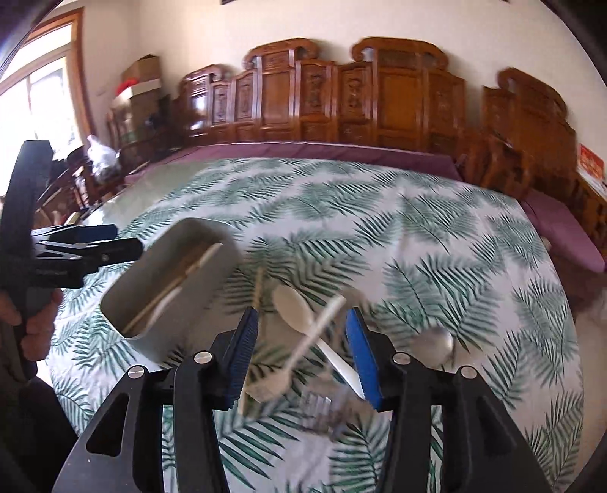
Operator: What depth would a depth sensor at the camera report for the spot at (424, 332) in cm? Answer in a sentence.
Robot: The spot at (424, 332) is at a depth of 21.1 centimeters.
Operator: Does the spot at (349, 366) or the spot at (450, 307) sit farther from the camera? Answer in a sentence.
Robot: Between the spot at (450, 307) and the spot at (349, 366), the one that lies farther from the camera is the spot at (450, 307).
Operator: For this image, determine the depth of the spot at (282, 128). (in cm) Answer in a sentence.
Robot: The distance from the camera to the spot at (282, 128) comes out to 124.4 centimeters.
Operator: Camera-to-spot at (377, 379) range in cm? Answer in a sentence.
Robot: The camera is separated from the spot at (377, 379) by 6.9 centimeters.
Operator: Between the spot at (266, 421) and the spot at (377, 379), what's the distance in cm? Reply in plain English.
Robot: Straight-line distance, the spot at (266, 421) to the spot at (377, 379): 16.0 centimeters.
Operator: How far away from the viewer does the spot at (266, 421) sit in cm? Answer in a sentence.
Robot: The range from the camera to the spot at (266, 421) is 17.2 centimeters.
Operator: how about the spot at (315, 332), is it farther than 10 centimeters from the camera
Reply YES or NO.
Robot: YES
